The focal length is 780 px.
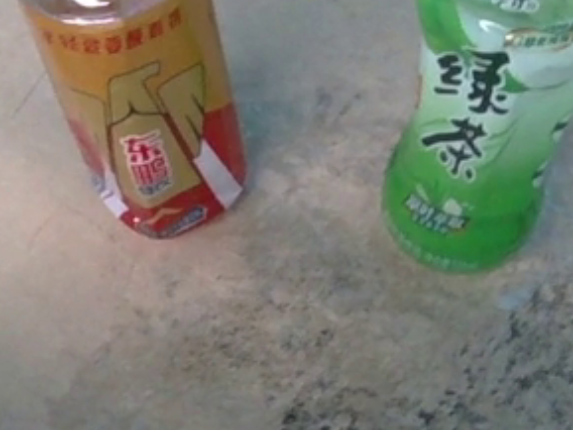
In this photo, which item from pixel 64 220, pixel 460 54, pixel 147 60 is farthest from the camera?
pixel 64 220

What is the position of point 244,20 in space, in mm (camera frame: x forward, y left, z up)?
(436, 24, 107)

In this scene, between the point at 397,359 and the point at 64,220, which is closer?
the point at 397,359

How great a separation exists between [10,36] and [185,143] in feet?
0.61

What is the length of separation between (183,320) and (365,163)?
0.385 feet

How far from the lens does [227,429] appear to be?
0.31 metres

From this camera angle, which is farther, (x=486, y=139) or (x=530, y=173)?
(x=530, y=173)

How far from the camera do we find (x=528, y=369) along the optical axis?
1.061 ft

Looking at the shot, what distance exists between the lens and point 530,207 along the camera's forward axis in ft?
1.04

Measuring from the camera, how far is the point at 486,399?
31.7cm

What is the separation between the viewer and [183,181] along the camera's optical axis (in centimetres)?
32.6

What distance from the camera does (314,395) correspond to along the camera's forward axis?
32.0cm

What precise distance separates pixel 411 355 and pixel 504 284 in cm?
5.4

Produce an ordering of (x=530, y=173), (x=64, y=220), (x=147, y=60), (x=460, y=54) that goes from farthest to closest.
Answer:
(x=64, y=220) > (x=530, y=173) > (x=147, y=60) > (x=460, y=54)

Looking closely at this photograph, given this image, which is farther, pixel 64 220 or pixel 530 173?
pixel 64 220

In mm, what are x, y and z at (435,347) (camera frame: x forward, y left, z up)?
(329, -62, -56)

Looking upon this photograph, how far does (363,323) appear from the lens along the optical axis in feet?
1.10

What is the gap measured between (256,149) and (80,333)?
0.409ft

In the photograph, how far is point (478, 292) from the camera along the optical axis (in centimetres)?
34.3

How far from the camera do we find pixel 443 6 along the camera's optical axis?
0.761 feet

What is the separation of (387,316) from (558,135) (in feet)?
0.35

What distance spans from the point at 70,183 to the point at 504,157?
0.692 ft

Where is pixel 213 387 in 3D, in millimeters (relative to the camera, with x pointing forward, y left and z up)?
(323, 31, -73)
